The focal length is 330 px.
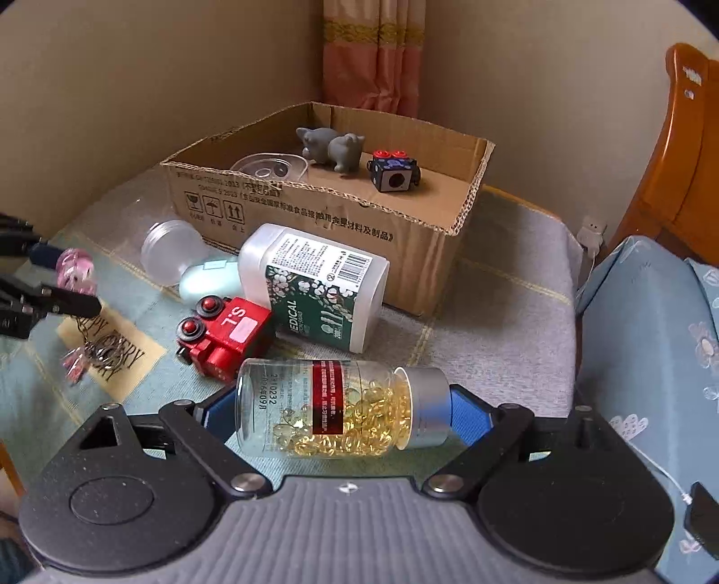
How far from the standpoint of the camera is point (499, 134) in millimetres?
845

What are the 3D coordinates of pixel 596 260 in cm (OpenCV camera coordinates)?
(79.1, -15.2, 84.1)

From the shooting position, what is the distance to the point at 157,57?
349 mm

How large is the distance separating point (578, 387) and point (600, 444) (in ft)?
2.442

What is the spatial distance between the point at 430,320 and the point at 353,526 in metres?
0.206

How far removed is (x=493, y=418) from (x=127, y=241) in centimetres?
35.1

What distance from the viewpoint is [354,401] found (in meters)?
0.124

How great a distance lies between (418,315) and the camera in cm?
23.4

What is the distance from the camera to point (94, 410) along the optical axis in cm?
17.1

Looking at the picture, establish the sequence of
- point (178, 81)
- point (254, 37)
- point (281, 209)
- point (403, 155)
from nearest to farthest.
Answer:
1. point (281, 209)
2. point (403, 155)
3. point (178, 81)
4. point (254, 37)

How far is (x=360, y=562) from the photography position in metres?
0.038

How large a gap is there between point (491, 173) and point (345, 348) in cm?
98.0

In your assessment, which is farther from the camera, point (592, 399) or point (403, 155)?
point (592, 399)

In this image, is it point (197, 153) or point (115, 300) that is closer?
point (115, 300)

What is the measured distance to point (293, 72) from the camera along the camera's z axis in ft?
2.101

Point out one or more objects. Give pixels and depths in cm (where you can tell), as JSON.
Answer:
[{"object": "clear lid", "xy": [270, 169]}, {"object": "dark cube", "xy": [396, 173], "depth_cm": 32.0}, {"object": "clear capsule bottle", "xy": [337, 409]}]

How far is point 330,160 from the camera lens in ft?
1.190

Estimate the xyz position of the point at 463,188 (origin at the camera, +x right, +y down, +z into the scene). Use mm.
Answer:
(139, -141, 363)
